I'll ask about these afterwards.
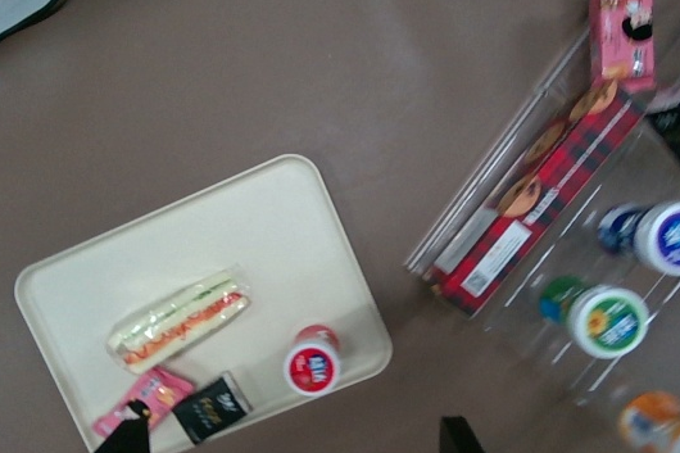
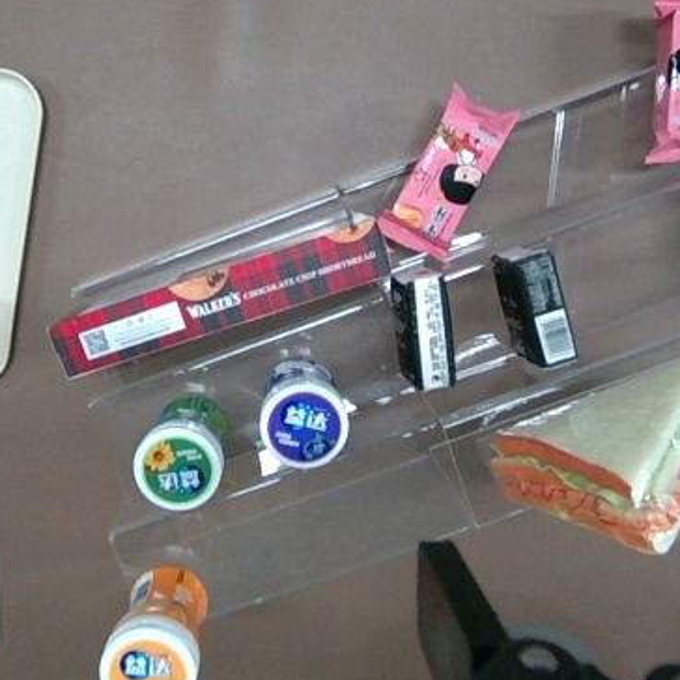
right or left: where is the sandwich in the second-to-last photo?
Left.
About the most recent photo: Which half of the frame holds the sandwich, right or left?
Right.
